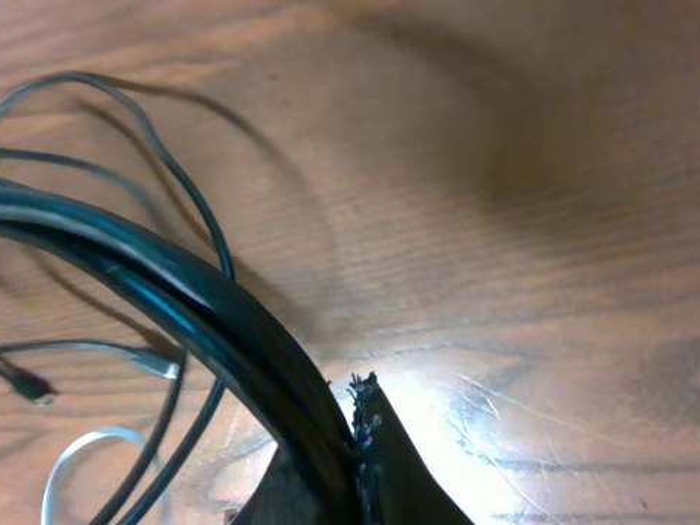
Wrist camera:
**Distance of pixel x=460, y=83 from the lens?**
From where the picture was taken, pixel x=460, y=83 is about 22.8 cm away.

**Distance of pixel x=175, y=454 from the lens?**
From where the picture was taken, pixel x=175, y=454 is about 25.6 cm away.

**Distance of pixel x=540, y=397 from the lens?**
From where the picture was taken, pixel x=540, y=397 is about 21.9 cm away.

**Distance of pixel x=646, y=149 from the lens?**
From where the picture was taken, pixel x=646, y=149 is about 21.2 cm away.

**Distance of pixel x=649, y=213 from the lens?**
From where the picture was taken, pixel x=649, y=213 is about 21.1 cm away.

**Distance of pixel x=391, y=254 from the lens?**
From where the picture was taken, pixel x=391, y=254 is about 23.4 cm away.

